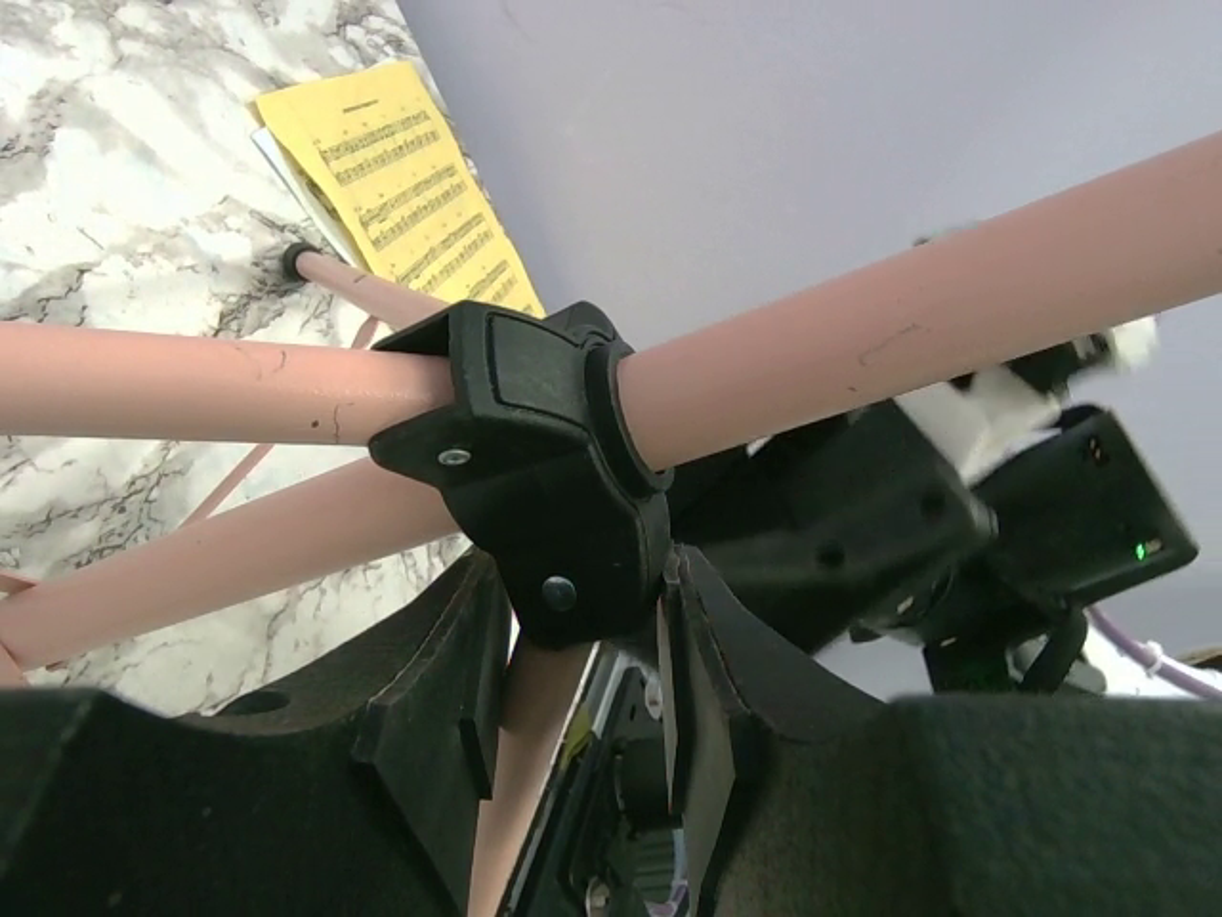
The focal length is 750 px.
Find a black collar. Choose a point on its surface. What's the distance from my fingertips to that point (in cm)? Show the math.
Where the fingertips would meet: at (583, 562), depth ≈ 14.9 cm
Black collar: at (545, 478), depth ≈ 10.8 cm
Ahead = object depth − fingertip depth = 10.8 − 14.9 = -4.1 cm
Right of the fingertips ≈ -0.4 cm
Down from the fingertips ≈ -1.7 cm
Straight-line distance = √(ahead² + right² + down²) = √((-4.1)² + (-0.4)² + (-1.7)²) = 4.5 cm
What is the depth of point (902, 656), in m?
0.776
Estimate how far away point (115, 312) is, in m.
0.292
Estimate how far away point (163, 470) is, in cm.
29.1
